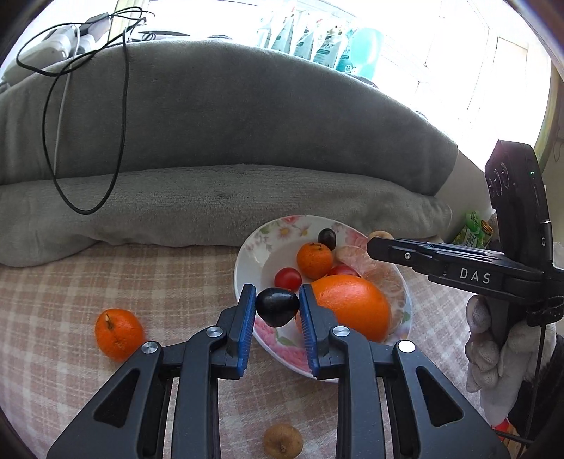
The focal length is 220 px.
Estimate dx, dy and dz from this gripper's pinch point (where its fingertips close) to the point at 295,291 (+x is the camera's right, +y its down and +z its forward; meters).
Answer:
(0.016, 0.015, 0.058)

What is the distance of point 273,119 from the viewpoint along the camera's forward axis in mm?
196

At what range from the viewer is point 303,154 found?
23.4 cm

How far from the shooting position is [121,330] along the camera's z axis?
0.358 ft

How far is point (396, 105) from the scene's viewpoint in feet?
0.70

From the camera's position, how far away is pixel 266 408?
12.3cm

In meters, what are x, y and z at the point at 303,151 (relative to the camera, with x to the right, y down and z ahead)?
(0.029, -0.094, 0.232)

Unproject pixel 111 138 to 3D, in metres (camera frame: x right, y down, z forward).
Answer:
(-0.161, -0.093, 0.149)

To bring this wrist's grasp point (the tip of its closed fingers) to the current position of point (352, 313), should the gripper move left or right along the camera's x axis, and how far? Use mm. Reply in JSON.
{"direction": "right", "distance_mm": 49}

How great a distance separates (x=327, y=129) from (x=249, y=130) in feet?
0.29

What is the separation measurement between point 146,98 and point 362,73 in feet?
1.81

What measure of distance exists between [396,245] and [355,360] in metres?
0.11

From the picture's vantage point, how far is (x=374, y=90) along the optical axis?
0.652 ft

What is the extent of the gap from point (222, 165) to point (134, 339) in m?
0.18

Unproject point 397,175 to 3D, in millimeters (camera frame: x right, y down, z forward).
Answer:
(191, -94, 299)

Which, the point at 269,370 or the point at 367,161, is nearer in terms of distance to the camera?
the point at 269,370

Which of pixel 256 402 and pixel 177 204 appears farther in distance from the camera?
pixel 177 204

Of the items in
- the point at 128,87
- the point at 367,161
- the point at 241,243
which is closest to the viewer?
the point at 128,87

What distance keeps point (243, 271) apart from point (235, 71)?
0.18 metres

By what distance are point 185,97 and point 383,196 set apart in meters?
0.27

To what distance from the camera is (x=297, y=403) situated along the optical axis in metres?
0.13

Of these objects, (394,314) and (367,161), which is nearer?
(394,314)

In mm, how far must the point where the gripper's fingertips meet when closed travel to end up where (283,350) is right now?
46

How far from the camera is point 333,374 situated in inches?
2.58

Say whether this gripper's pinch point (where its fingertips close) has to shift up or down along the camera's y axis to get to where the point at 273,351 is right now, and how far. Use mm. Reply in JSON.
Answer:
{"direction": "down", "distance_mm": 42}

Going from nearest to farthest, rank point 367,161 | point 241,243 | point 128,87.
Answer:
point 128,87 → point 241,243 → point 367,161

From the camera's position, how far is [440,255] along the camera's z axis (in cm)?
10.3
